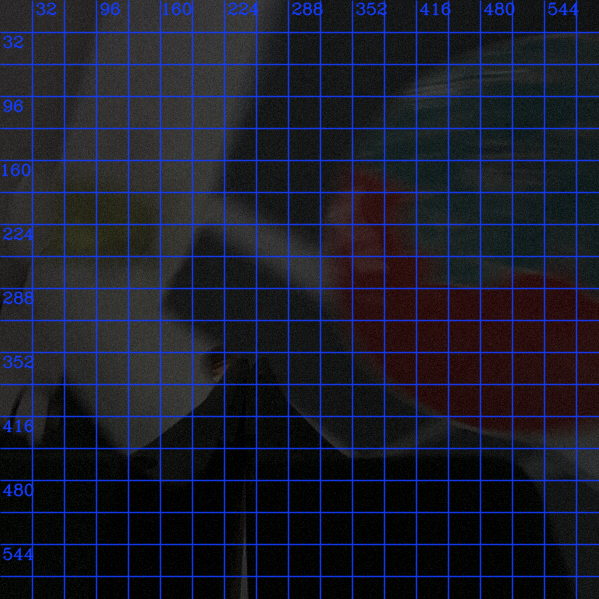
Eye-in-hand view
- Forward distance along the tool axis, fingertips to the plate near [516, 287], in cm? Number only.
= 8.9
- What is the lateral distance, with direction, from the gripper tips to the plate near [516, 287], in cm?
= right: 13.5
